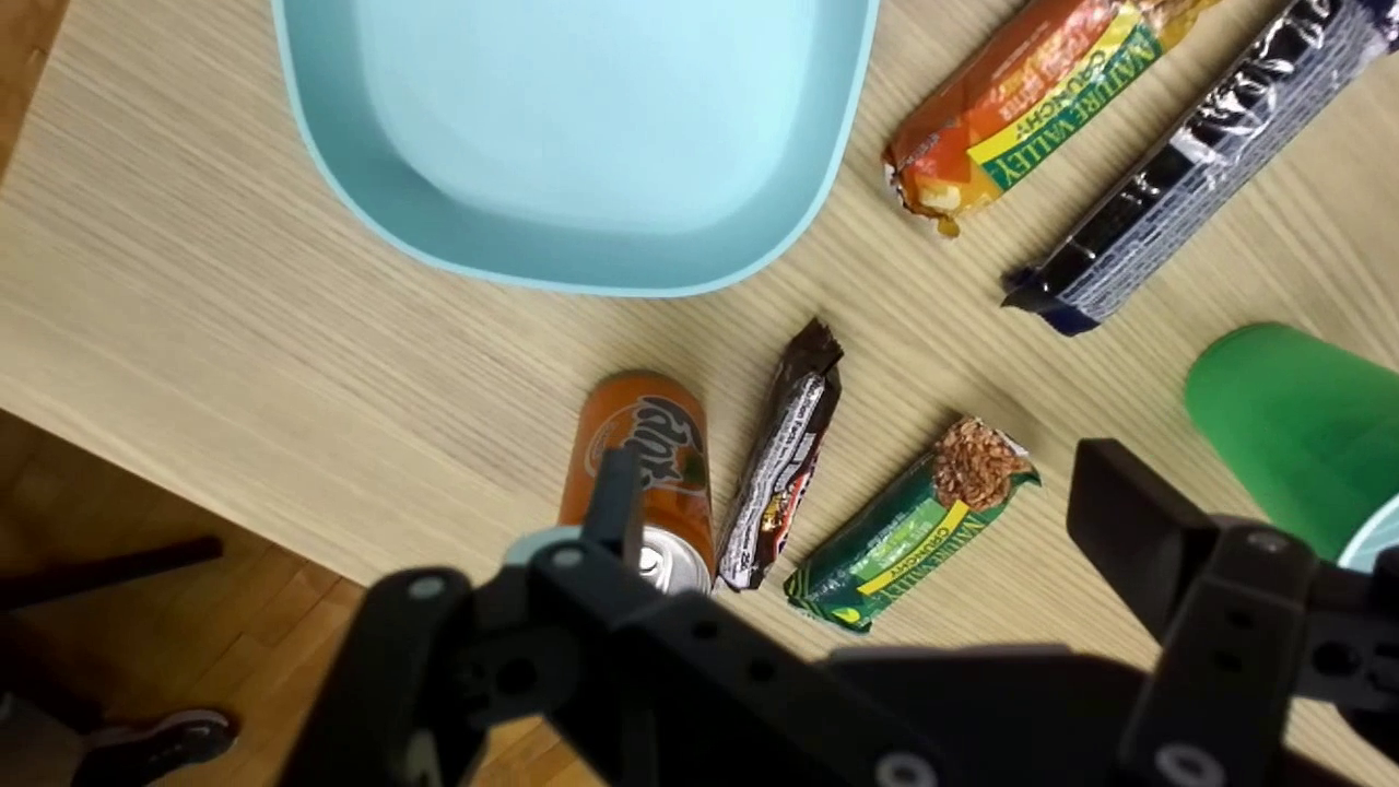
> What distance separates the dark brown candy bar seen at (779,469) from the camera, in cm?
34.2
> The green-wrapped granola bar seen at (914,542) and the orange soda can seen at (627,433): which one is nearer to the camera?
orange soda can
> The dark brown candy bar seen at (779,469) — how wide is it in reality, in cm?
2.9
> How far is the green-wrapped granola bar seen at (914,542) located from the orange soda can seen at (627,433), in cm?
14.5
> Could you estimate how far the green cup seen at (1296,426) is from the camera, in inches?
11.9
